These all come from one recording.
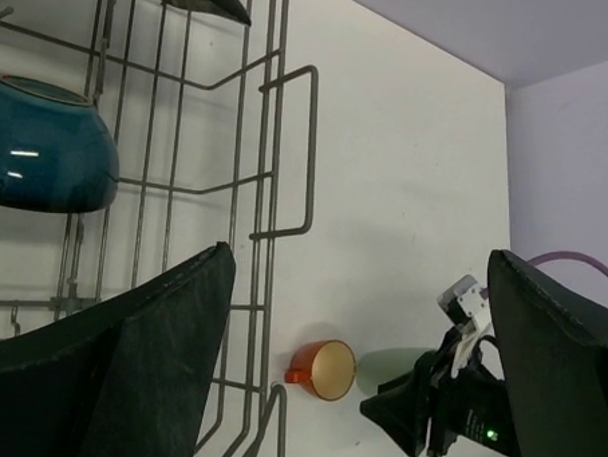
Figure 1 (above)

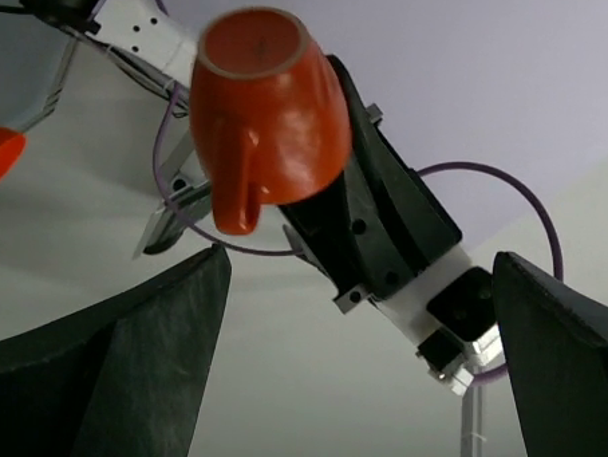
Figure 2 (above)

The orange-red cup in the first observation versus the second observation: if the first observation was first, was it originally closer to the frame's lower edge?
Yes.
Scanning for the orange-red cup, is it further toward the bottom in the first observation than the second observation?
Yes.
